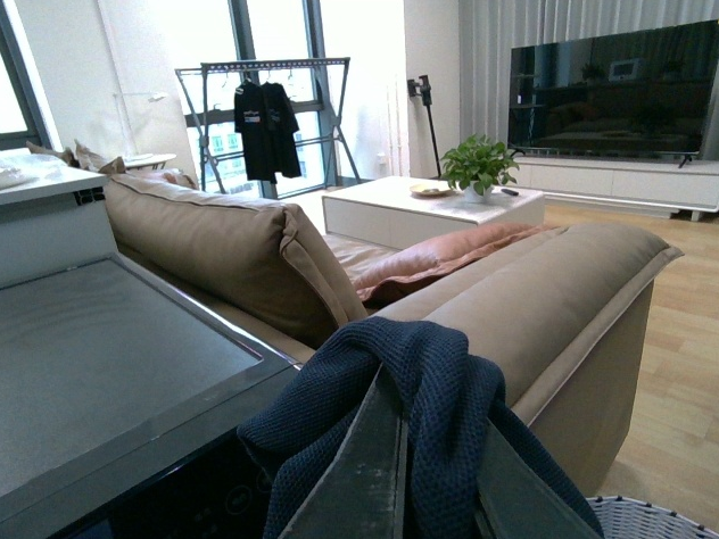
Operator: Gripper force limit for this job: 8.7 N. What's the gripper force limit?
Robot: 8.7 N
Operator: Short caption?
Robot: Gripper holding cloth in a living room
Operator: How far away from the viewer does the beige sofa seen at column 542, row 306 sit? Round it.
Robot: Approximately 0.72 m
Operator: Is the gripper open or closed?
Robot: Closed on the cloth
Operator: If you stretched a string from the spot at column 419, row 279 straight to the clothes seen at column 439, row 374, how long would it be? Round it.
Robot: Approximately 0.97 m
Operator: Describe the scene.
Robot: A gripper holds a dark blue cloth in front of a tan sofa in a bright living room. Beyond the sofa are a white table with a potted plant, a drying rack with a black shirt, and a large TV on a white cabinet. A grey-topped appliance stands on the left, and part of a woven basket shows at the bottom right.
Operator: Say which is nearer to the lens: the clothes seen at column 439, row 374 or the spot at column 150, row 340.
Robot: The clothes seen at column 439, row 374
